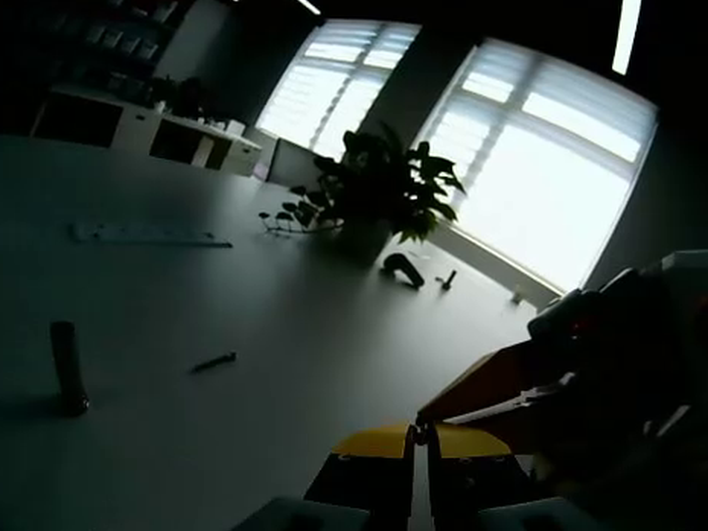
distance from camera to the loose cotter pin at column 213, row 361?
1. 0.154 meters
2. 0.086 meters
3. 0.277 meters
3
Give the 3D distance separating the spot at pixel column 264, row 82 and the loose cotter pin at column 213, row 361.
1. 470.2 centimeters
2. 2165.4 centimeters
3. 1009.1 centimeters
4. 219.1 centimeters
1
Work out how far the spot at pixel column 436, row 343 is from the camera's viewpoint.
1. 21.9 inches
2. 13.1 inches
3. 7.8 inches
1
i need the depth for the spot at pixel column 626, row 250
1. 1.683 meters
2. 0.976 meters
1
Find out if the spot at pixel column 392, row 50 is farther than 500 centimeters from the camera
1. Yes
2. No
2
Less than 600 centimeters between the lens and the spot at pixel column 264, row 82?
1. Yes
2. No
1
